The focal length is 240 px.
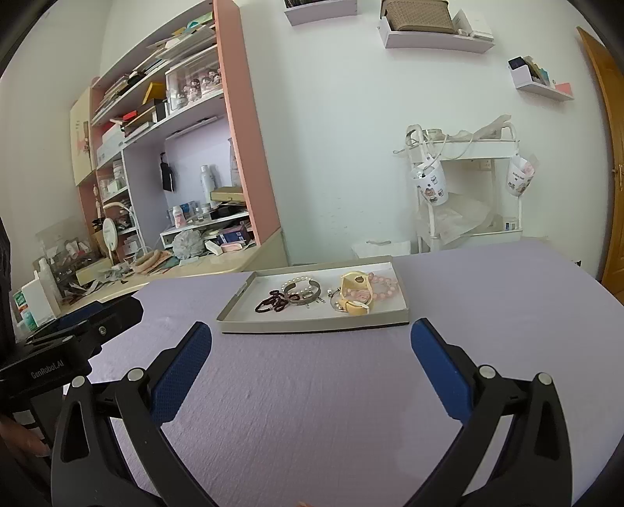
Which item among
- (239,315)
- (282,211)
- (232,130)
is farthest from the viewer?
(282,211)

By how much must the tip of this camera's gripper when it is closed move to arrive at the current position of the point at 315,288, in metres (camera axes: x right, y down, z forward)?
(0.006, 0.030, 0.325)

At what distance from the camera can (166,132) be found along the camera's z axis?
850 mm

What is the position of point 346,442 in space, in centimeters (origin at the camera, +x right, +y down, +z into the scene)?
(3.2, 17.3, 17.0)

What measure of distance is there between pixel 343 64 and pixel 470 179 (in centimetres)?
71.6

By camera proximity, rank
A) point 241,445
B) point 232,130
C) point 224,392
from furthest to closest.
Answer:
1. point 232,130
2. point 224,392
3. point 241,445

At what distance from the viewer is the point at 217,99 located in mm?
695

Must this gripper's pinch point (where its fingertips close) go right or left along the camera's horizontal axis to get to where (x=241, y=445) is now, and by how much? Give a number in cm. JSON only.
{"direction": "left", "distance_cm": 7.1}

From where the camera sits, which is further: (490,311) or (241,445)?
(490,311)

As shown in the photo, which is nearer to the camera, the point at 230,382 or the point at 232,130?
the point at 230,382

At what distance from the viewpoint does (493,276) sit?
0.351 meters

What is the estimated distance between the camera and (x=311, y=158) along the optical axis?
0.935 meters

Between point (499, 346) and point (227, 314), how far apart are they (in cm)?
42.3

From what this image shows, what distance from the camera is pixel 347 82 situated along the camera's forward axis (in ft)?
2.587

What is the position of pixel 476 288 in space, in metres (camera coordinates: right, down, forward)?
(0.281, 0.059, 0.336)

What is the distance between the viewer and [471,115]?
730mm

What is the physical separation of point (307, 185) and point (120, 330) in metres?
0.938

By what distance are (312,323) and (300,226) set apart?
76.0 cm

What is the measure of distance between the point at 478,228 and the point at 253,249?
2.484ft

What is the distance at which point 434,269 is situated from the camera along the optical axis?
432mm

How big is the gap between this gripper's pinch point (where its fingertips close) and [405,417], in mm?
159

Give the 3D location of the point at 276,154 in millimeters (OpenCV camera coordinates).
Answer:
(-148, -417, 950)

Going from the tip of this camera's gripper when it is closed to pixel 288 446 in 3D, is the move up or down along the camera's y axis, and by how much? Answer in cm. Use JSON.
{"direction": "down", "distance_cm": 14.6}

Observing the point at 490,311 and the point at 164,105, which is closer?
the point at 490,311

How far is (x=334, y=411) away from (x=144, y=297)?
2.043 ft

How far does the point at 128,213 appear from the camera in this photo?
927 mm

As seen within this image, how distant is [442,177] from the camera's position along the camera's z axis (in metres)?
0.560
